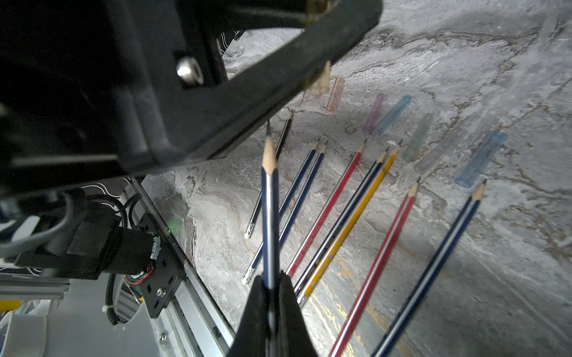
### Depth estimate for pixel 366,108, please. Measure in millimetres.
roughly 239 millimeters

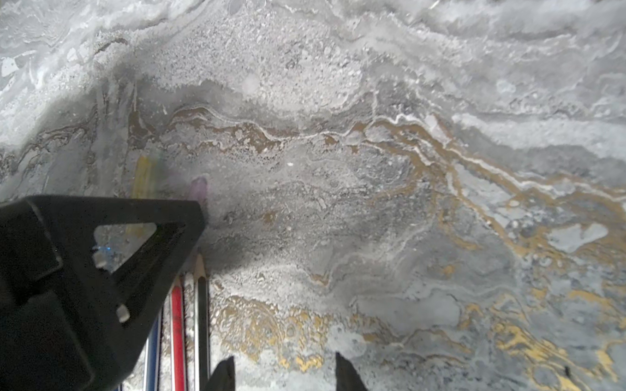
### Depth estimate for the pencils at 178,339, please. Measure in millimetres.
roughly 163 millimeters

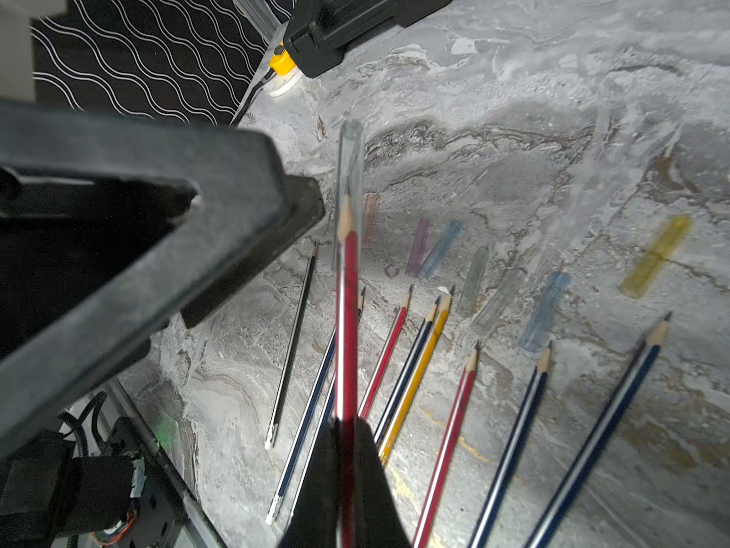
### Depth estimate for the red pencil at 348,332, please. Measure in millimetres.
roughly 91 millimeters

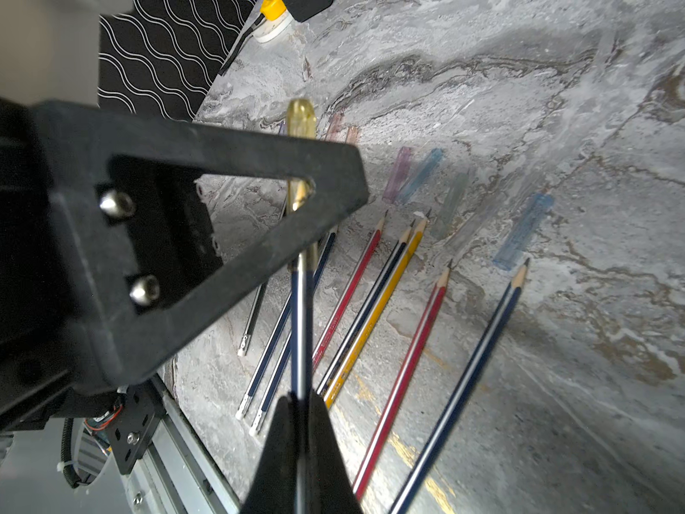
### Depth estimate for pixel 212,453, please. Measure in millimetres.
roughly 242 millimeters

